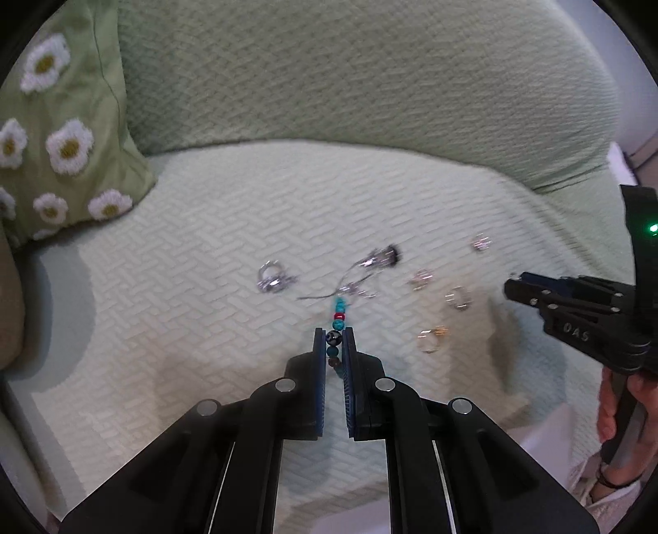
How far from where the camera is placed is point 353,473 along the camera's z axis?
151 mm

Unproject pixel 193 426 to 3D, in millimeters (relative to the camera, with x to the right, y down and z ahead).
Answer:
(-37, 42, 53)

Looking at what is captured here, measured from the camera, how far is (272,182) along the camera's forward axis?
8.67 inches

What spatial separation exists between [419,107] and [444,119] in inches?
1.53

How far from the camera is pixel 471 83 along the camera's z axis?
188mm

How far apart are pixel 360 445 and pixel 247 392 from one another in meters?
0.094

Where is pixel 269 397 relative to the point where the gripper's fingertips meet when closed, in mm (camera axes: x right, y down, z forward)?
(-18, 4, -60)

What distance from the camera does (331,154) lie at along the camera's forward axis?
244 mm

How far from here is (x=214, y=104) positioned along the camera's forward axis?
19.7cm

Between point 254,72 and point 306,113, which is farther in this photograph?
point 306,113

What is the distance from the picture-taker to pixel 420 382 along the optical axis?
182mm

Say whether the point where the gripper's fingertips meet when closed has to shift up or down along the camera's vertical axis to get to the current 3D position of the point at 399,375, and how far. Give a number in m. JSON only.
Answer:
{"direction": "down", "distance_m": 0.045}

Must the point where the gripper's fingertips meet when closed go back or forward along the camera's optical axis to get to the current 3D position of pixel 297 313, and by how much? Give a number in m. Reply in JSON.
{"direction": "forward", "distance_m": 0.054}

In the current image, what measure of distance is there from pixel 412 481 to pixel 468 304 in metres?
0.209

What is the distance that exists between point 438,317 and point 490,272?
0.089 m

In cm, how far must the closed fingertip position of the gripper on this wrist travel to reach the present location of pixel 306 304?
6.1

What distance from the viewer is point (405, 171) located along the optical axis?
25.3cm

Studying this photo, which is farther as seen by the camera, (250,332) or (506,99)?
(506,99)

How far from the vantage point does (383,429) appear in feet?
0.209

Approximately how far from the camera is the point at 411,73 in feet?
0.618

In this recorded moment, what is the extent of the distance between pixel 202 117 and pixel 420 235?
25.7cm

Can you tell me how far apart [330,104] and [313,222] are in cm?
13.3

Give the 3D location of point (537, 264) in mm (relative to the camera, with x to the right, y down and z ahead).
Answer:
(268, -12, 241)

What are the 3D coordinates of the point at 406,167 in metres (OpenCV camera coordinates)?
(0.089, -0.119, 0.256)

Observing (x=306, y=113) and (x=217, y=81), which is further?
(x=306, y=113)
